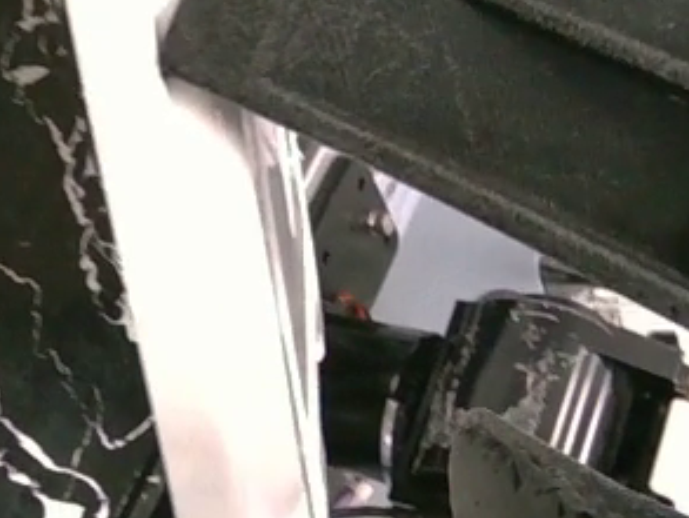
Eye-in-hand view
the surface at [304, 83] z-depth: 12.4 centimetres
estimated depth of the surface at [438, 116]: 12.4 centimetres
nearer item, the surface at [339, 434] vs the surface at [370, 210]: the surface at [339, 434]
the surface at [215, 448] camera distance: 14.3 centimetres
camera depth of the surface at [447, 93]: 12.4 centimetres
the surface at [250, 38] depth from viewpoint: 12.2 centimetres
